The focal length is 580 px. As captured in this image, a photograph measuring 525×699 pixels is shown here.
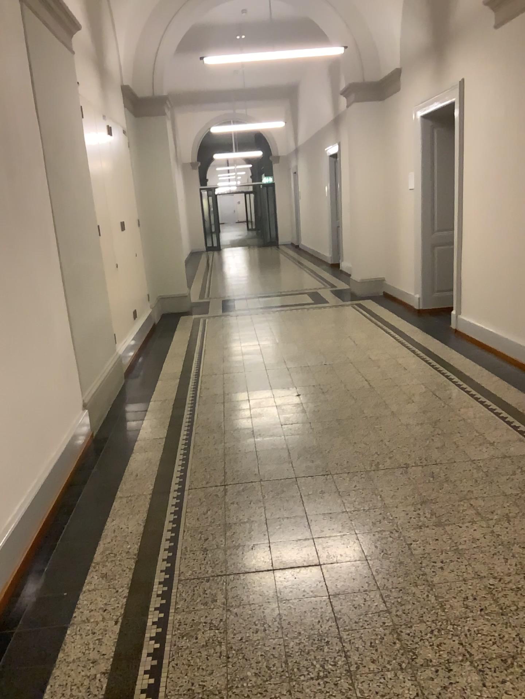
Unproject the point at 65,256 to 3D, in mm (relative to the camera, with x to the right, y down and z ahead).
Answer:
(-1309, -616, 3869)

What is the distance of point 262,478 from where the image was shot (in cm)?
325

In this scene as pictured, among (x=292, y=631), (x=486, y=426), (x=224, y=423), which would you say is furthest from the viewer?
(x=224, y=423)

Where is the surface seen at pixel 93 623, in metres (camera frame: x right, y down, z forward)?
(-0.64, 1.03, 2.21)

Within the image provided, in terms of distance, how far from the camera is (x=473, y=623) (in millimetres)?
2071

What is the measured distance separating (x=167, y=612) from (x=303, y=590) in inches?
21.0

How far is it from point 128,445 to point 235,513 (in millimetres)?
1186

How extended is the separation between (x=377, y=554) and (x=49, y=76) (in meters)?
3.56

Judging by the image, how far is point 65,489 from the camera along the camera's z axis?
3.23 m

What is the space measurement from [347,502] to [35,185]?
2366 mm

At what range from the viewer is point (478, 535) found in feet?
8.42

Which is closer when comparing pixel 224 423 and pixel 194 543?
pixel 194 543

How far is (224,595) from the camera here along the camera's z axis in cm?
231

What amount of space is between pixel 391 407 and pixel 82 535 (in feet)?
7.50

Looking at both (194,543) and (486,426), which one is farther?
(486,426)

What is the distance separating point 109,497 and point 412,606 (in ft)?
5.61

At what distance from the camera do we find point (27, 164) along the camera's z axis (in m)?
3.10

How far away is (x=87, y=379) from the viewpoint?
4247mm

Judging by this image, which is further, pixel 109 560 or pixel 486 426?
pixel 486 426

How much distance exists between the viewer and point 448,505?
2.82 m

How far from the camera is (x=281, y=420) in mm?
4038

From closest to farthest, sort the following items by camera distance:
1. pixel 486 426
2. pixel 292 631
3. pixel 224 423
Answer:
pixel 292 631 → pixel 486 426 → pixel 224 423

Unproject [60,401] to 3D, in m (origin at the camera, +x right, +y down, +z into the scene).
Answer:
(-1.19, 0.31, 3.43)
